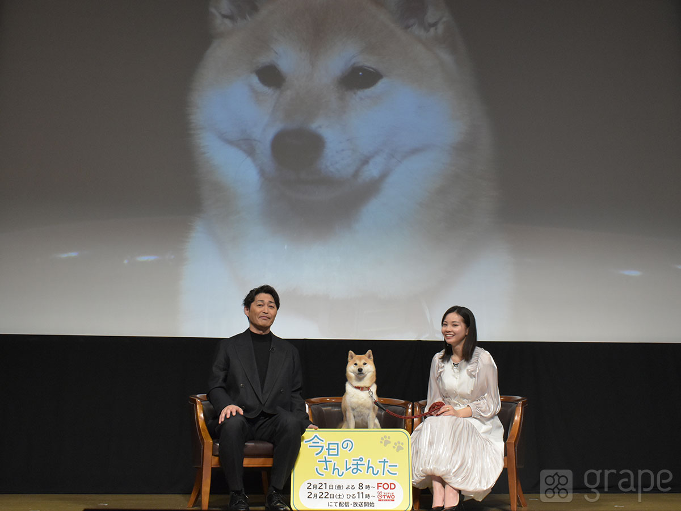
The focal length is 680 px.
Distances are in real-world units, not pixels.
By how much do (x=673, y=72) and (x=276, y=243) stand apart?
11.3 feet

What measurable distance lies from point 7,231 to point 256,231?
177cm

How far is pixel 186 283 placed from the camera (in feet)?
16.1

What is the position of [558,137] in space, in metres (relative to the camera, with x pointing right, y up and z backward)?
(1.68, 0.91, -5.25)

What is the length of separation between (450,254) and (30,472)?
10.6 ft

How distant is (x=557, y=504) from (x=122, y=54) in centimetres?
435

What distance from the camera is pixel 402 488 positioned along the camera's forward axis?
11.0 feet

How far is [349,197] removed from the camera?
199 inches

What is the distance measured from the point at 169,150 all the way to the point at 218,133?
1.23 ft

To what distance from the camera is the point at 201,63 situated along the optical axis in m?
5.17

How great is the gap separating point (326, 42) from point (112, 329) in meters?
2.64

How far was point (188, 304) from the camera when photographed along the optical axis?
4.88 meters

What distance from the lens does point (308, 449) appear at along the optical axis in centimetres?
347

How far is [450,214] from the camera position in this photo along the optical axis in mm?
5113

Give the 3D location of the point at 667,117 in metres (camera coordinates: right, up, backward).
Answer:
(2.57, 1.09, -5.37)

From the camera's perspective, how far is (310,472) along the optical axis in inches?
134

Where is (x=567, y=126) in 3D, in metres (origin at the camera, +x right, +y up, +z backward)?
(1.75, 1.00, -5.27)

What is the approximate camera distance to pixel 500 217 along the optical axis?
5.14 metres
